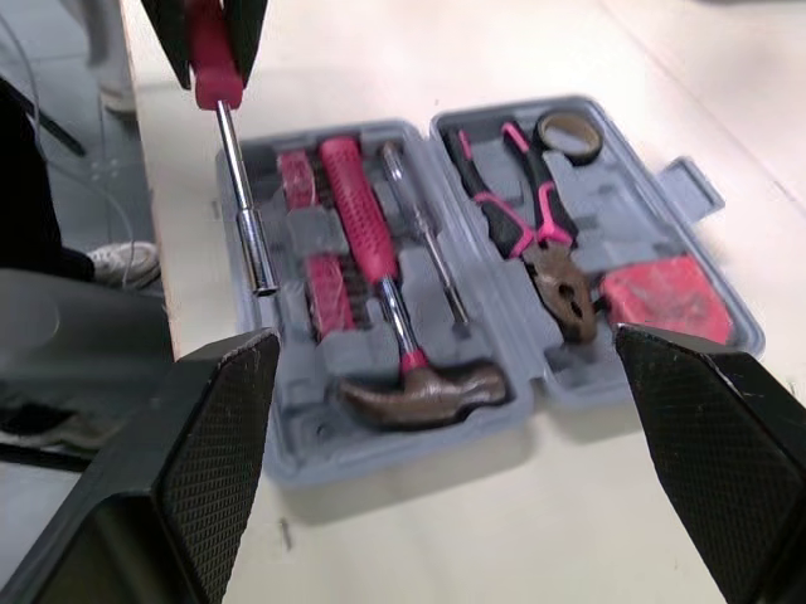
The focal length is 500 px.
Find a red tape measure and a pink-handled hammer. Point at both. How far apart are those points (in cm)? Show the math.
Red tape measure: pixel (668, 296), depth ≈ 24.3 cm
Pink-handled hammer: pixel (379, 264), depth ≈ 25.1 cm
Difference across the image ≈ 14.5 cm
Depth difference = 25.1 − 24.3 = 0.8 cm
Distance = √(difference across the image² + depth difference²) = √(14.5² + 0.8²) = 14.5 cm
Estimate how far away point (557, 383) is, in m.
0.225
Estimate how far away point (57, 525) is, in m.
0.054
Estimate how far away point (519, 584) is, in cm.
19.2
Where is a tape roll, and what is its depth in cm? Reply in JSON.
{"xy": [563, 130], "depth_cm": 31.9}
